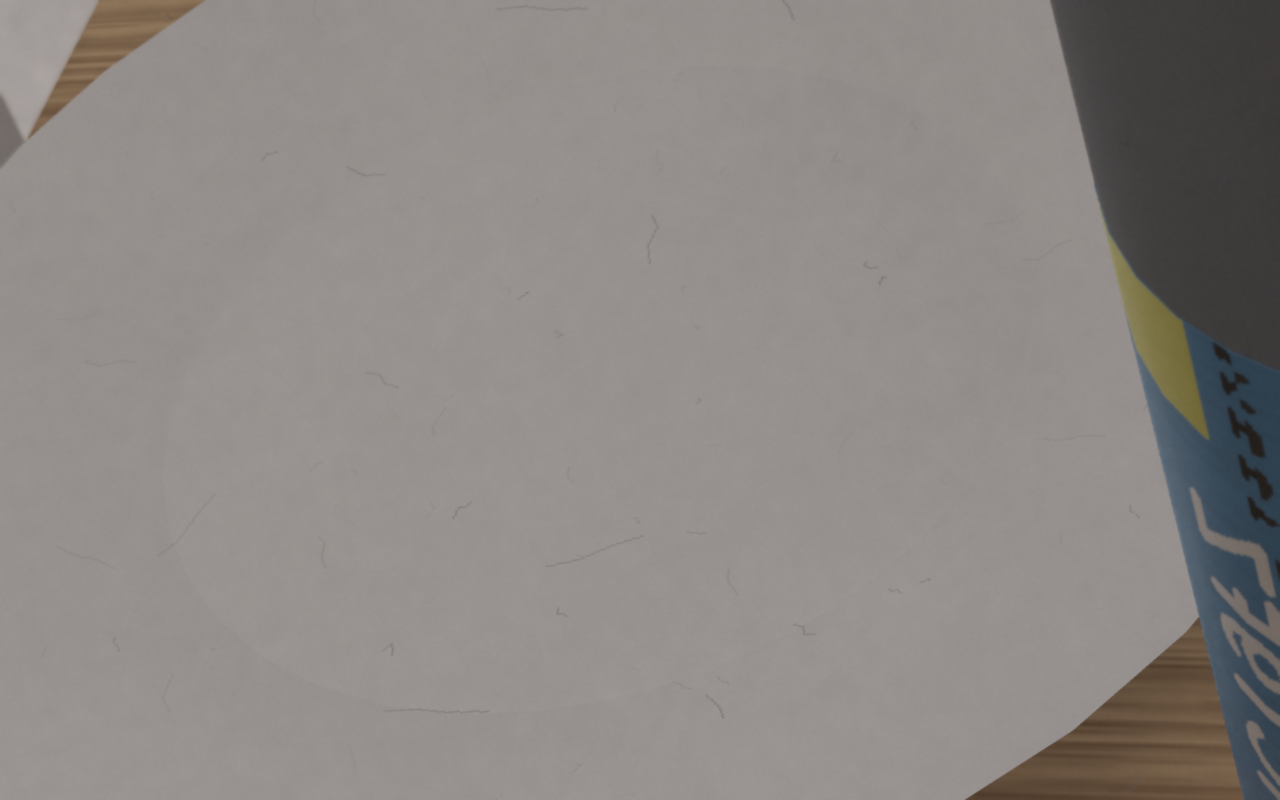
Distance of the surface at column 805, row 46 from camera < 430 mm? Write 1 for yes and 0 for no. 0
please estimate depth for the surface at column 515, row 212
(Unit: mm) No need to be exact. The camera sees the surface at column 515, row 212 at a depth of 650 mm.
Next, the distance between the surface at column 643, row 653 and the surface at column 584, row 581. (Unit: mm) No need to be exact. The straight-line distance between the surface at column 643, row 653 and the surface at column 584, row 581 is 20 mm.
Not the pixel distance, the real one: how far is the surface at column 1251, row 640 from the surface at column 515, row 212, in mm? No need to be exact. The surface at column 1251, row 640 and the surface at column 515, row 212 sit about 269 mm from each other.
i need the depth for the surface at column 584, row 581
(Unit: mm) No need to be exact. By my estimate, the surface at column 584, row 581 is 582 mm from the camera.
